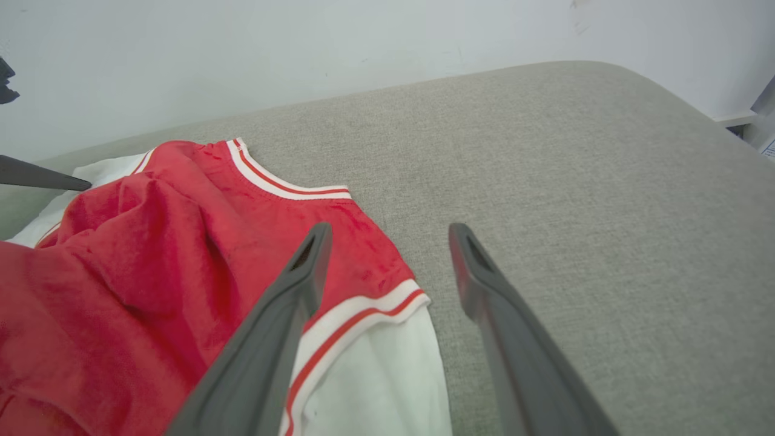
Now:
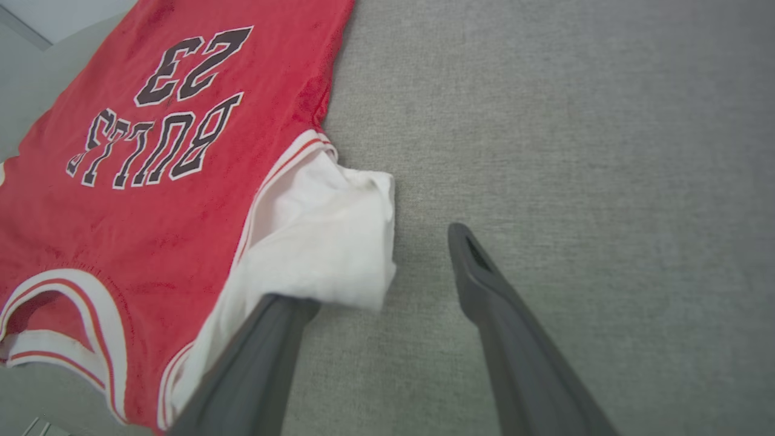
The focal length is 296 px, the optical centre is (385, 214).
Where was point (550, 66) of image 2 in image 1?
hidden
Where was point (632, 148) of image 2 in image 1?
[554, 336]
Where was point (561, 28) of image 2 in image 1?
[468, 213]
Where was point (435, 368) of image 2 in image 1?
out of view
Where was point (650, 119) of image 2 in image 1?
[561, 303]
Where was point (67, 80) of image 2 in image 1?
out of view
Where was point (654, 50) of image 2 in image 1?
[548, 230]
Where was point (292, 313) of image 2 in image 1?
on the gripper
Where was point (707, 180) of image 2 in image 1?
[625, 363]
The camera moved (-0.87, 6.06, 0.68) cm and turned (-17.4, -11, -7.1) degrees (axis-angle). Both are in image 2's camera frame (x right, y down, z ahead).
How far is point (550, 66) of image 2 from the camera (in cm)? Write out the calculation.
Match in image 1: hidden, so can't triangulate
Depth by eye ~ 16.0 cm
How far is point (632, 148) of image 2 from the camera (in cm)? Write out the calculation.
Match in image 1: (554, 336)
Lens distortion: too large to triangulate
Depth by eye ~ 13.5 cm
